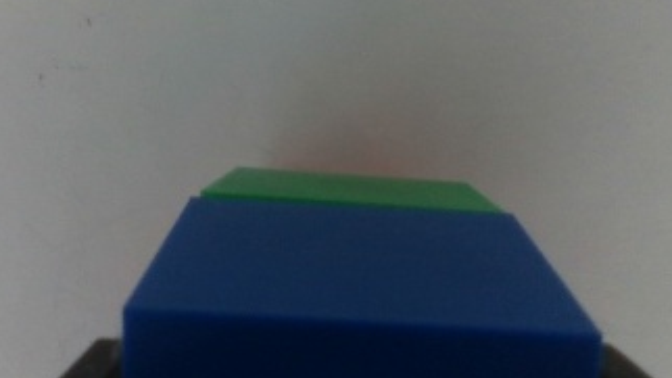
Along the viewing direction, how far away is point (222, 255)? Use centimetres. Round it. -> 13
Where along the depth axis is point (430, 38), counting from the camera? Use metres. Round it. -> 0.25
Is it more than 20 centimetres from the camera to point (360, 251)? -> no
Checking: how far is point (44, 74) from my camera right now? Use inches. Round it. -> 10
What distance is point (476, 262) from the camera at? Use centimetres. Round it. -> 13
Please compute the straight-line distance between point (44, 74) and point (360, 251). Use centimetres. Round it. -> 14
